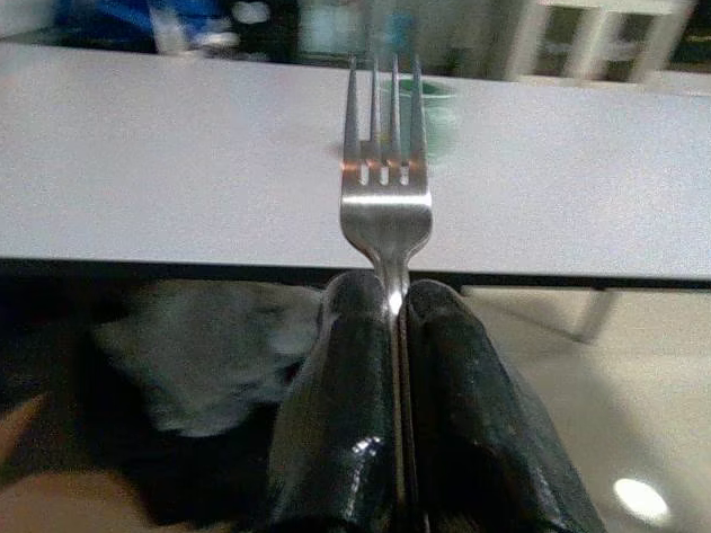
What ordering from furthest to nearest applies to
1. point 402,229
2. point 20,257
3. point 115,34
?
point 115,34 > point 20,257 > point 402,229

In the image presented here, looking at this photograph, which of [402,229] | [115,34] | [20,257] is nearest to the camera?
[402,229]

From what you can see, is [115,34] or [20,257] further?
[115,34]

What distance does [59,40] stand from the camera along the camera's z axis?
0.914 m

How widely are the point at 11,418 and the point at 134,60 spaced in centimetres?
73.6

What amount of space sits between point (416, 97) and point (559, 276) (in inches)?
8.77

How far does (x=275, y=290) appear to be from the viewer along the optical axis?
0.861 metres

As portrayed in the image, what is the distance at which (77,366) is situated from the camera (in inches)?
33.89

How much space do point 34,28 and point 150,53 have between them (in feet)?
0.882

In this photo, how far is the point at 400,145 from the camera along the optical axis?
5.42 inches

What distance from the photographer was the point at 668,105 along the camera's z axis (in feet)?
2.769

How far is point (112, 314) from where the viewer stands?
2.901 ft

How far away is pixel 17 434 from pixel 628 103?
1325mm

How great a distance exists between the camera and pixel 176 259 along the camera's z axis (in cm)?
29.9

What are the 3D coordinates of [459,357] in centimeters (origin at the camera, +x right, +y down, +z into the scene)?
(1.5, 1.3, 6.5)

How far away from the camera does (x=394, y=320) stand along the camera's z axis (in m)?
0.099

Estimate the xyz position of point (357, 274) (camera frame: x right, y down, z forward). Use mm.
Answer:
(0, 2, 94)

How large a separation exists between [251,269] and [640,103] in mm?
870

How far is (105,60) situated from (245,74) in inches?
9.68

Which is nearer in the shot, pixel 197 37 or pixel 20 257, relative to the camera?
pixel 20 257

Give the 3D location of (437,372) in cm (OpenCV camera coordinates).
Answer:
(1.2, 1.5, 6.5)

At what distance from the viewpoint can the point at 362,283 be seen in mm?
89
